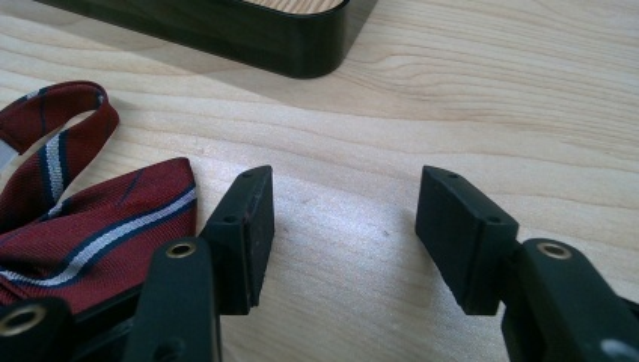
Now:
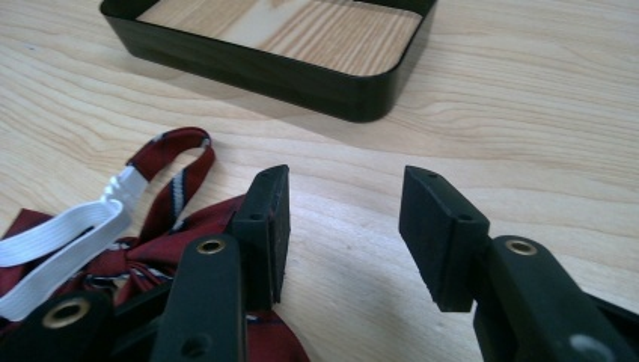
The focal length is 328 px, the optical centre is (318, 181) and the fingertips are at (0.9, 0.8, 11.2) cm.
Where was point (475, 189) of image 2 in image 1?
[437, 155]
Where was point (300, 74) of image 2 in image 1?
[234, 21]
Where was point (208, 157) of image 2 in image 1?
[108, 121]
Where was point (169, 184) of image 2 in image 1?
[39, 154]
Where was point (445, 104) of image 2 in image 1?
[403, 58]
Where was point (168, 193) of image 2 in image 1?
[37, 166]
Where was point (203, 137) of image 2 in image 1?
[97, 93]
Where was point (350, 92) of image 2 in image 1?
[292, 41]
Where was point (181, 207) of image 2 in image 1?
[61, 184]
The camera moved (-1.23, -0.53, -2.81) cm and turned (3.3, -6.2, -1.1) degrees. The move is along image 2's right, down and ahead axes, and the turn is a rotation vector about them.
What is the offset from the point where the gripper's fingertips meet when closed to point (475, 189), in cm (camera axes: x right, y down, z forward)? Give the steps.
Same point in image 1: (437, 155)
Lens distortion: small
With the camera's turn undone = (437, 155) rotated by (-3.3, 6.2, 1.1) degrees = (479, 176)
Shift in y = 176 − 189 = -13 px
Pixels from centre = 176 − 181 = -5 px
Depth = (focal length × move down − pixels from centre × move ahead) ÷ shift = (328 × (-0.53) − (-5) × (-2.81)) ÷ (-13) = (-173.84 − 14.05) ÷ (-13) = -187.89 ÷ (-13) = 14.5 cm
Right of the camera = (x − centre x) × depth ÷ focal length = (475 − 318) × 14.5 ÷ 328 = 6.9 cm
Down from the camera = (y − centre y) × depth ÷ focal length = (189 − 181) × 14.5 ÷ 328 = 0.4 cm
From the fingertips = (right, down, depth) − fingertips = (6.9, 0.4, 14.5) − (0.9, 0.8, 11.2) = (6.0, -0.4, 3.3) cm
Is that point where the fingertips would close? no
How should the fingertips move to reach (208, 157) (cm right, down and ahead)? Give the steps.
Same point in image 1: (108, 121)
Lens distortion: small
With the camera's turn undone = (108, 121) rotated by (-3.3, 6.2, 1.1) degrees = (157, 140)
Shift in x = 157 − 208 = -51 px
Pixels from centre = 157 − 318 = -161 px
Depth = (focal length × move right − pixels from centre × move ahead) ÷ shift = (328 × (-1.23) − (-161) × (-2.81)) ÷ (-51) = (-403.44 − 452.41) ÷ (-51) = -855.85 ÷ (-51) = 16.8 cm
Right of the camera = (x − centre x) × depth ÷ focal length = (208 − 318) × 16.8 ÷ 328 = -5.6 cm
Down from the camera = (y − centre y) × depth ÷ focal length = (157 − 181) × 16.8 ÷ 328 = -1.2 cm
From the fingertips = (right, down, depth) − fingertips = (-5.6, -1.2, 16.8) − (0.9, 0.8, 11.2) = (-6.5, -2.0, 5.6) cm
Is that point where the fingertips would close? no
